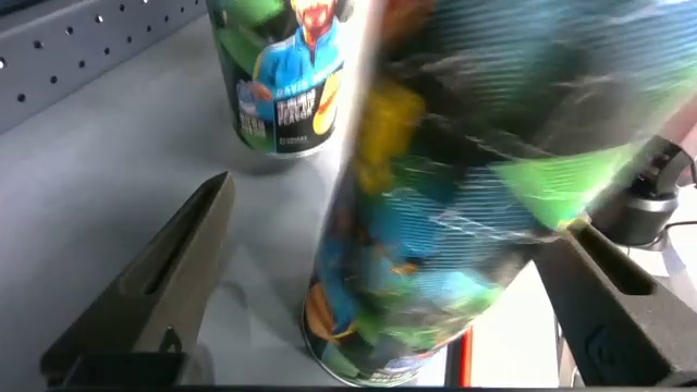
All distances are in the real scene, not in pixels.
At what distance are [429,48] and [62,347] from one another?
0.280ft

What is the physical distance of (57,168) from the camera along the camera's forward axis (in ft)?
0.732

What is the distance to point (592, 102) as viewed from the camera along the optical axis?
0.059 meters

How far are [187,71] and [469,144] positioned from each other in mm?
329

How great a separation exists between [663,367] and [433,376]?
0.376 feet

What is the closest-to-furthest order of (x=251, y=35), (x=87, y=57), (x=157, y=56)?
(x=251, y=35)
(x=87, y=57)
(x=157, y=56)

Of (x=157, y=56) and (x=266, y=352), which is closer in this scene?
(x=266, y=352)

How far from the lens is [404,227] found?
0.267 feet

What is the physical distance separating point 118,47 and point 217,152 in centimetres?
15.1

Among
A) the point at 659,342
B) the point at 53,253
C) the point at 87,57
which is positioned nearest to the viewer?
the point at 659,342

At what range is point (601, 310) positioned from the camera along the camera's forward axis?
0.259 ft

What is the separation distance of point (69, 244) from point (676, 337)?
24.3cm

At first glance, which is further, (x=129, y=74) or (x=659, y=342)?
(x=129, y=74)

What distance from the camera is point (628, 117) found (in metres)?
0.061

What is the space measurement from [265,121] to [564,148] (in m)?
0.158

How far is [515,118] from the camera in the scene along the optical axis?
0.204 ft

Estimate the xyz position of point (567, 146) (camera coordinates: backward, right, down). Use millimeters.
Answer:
(-64, 40, -10)

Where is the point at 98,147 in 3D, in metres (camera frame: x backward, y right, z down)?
(-0.241, -0.169, -0.037)

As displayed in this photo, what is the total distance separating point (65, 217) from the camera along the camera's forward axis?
0.656 feet

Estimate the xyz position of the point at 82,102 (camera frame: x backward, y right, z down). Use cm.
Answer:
(-27.1, -20.3, -7.6)

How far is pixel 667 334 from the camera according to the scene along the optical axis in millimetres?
68

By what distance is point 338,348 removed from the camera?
0.135 meters

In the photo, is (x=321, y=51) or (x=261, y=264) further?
(x=261, y=264)
